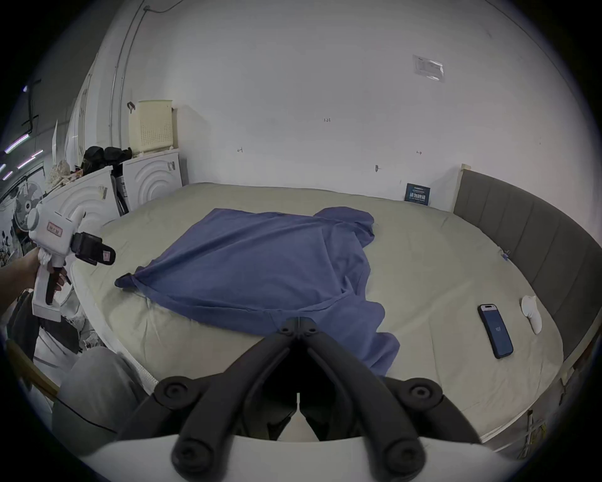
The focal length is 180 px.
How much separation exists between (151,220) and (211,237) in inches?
18.19

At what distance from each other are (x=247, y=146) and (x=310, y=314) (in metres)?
1.27

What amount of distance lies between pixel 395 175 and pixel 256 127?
1002 mm

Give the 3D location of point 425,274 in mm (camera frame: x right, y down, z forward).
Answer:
(318, 84, 382)

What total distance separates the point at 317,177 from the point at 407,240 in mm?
790

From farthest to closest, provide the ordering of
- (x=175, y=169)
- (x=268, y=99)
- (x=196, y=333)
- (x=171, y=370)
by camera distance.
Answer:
(x=175, y=169) > (x=268, y=99) > (x=196, y=333) > (x=171, y=370)

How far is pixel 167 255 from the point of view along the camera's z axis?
0.42 metres

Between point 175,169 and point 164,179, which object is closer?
point 164,179

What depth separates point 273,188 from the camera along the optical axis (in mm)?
1123

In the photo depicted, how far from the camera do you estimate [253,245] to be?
472 mm

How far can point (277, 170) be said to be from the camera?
1.19m

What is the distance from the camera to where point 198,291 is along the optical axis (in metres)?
0.32

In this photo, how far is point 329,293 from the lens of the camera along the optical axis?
0.33m

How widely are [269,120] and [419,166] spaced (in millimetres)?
1050

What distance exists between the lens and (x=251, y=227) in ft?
1.82

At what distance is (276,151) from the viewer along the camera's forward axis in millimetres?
1129

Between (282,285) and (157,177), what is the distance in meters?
1.41

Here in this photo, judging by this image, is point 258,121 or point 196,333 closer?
point 196,333

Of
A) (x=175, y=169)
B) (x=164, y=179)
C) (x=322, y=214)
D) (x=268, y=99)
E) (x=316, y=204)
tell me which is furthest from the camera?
(x=175, y=169)

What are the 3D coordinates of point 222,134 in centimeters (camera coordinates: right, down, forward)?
(-62.0, -83.6, 115.1)

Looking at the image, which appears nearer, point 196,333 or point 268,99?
point 196,333

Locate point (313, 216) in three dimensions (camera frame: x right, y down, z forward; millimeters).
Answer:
(42, -86, 620)

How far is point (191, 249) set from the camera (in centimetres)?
42.8
